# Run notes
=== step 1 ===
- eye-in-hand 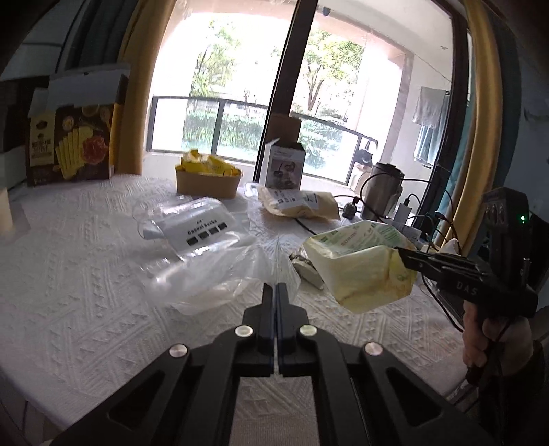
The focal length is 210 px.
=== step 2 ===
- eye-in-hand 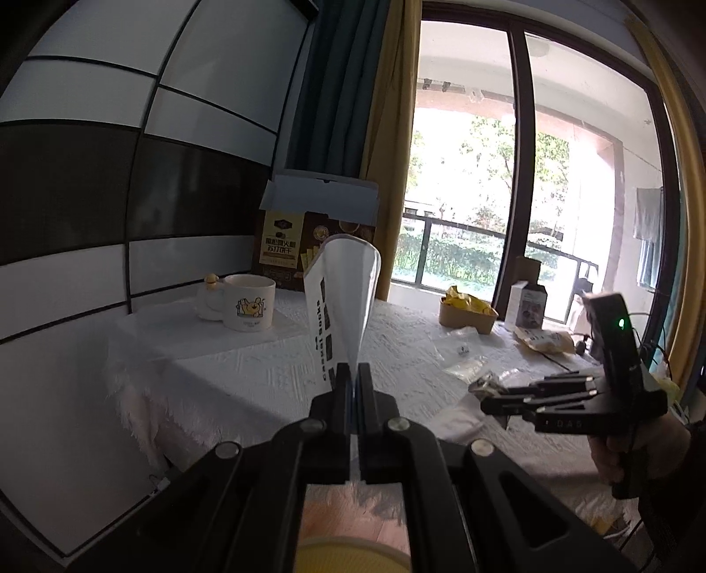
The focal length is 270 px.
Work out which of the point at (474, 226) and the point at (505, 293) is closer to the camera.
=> The point at (505, 293)
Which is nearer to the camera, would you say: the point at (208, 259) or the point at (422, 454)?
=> The point at (422, 454)
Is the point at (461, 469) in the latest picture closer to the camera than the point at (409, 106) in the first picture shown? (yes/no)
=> Yes
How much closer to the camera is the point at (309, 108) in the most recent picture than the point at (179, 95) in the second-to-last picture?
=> 0.98 metres
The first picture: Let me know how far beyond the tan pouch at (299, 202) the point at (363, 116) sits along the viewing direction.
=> 1.57 metres
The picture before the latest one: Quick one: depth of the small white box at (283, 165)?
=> 0.50 metres
